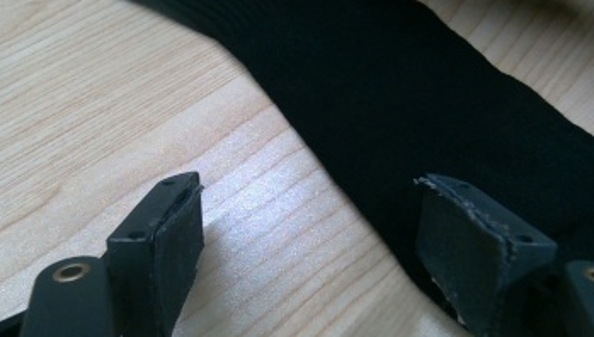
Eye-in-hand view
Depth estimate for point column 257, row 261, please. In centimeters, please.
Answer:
Approximately 10.3 cm.
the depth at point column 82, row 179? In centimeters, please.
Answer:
The depth is 11.3 cm.
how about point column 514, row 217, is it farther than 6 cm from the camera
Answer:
yes
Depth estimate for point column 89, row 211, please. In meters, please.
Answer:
About 0.107 m from the camera.
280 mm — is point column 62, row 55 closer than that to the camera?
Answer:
yes
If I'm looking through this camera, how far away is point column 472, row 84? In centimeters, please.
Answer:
13.3 cm from the camera.
